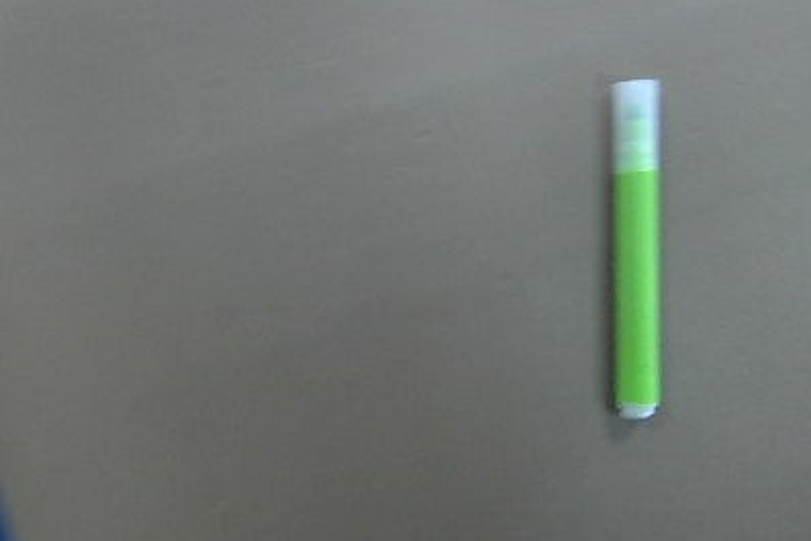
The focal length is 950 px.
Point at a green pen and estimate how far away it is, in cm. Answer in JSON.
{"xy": [640, 252], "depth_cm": 38.1}
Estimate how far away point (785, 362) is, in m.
0.406
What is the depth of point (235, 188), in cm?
35.1
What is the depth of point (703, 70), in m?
0.392
